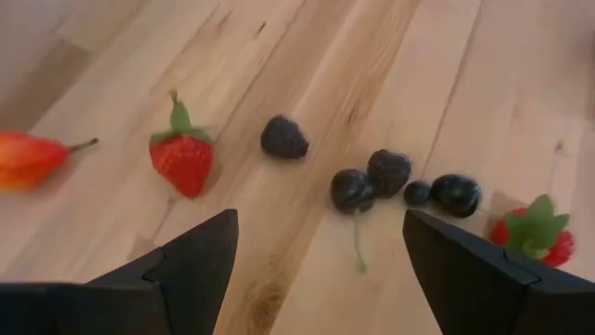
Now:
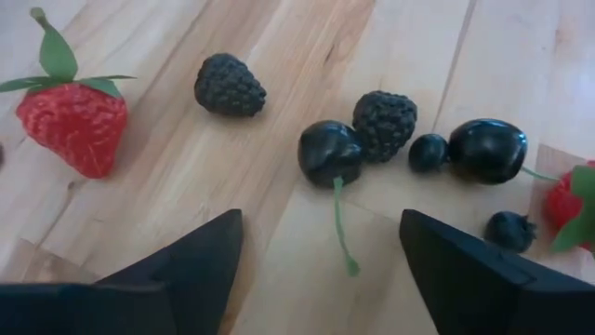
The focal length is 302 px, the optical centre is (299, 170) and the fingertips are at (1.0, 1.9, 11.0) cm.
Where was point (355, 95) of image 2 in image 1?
[369, 145]
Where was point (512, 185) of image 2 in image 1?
[472, 219]
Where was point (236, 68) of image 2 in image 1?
[290, 128]
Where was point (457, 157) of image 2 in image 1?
[437, 198]
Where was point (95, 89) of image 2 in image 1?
[199, 140]
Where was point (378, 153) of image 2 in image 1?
[385, 192]
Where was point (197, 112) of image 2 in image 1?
[257, 152]
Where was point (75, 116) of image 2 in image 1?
[188, 159]
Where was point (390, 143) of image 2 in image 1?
[393, 187]
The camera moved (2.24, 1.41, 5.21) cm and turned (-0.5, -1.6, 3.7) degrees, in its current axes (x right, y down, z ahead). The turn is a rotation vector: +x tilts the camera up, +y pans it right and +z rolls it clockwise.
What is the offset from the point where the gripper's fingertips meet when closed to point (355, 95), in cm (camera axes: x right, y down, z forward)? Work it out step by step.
Same point in image 1: (369, 145)
Lens distortion: small
With the camera's turn undone = (369, 145) rotated by (0.5, 1.6, -3.7) degrees = (376, 137)
Shift in y = 137 - 95 = 42 px
Pixels from centre = 137 - 170 = -33 px
Depth = (focal length × move down - pixels from centre × move ahead) / shift = (302 × 1.41 - (-33) × 5.21) / 42 = (425.82 - (-171.93)) / 42 = 597.75 / 42 = 14.2 cm
Right of the camera = (x - centre x) × depth / focal length = (355 - 299) × 14.2 / 302 = 2.6 cm
Down from the camera = (y - centre y) × depth / focal length = (95 - 170) × 14.2 / 302 = -3.5 cm
Offset = (right, down, depth) - fingertips = (2.6, -3.5, 14.2) - (1.0, 1.9, 11.0) = (1.6, -5.4, 3.2) cm
Would closing now pinch that exact spot? no
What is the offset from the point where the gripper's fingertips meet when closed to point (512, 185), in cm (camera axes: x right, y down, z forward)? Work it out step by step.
Same point in image 1: (472, 219)
Lens distortion: small
With the camera's turn undone = (472, 219) rotated by (0.5, 1.6, -3.7) degrees = (486, 205)
Shift in x = 486 - 512 = -26 px
Pixels from centre = 486 - 299 = 187 px
Depth = (focal length × move right - pixels from centre × move ahead) / shift = (302 × 2.24 - 187 × 5.21) / (-26) = (676.48 - 974.27) / (-26) = -297.79 / (-26) = 11.5 cm
Right of the camera = (x - centre x) × depth / focal length = (512 - 299) × 11.5 / 302 = 8.1 cm
Down from the camera = (y - centre y) × depth / focal length = (185 - 170) × 11.5 / 302 = 0.6 cm
Offset = (right, down, depth) - fingertips = (8.1, 0.6, 11.5) - (1.0, 1.9, 11.0) = (7.1, -1.3, 0.5) cm
Would closing now pinch that exact spot? no
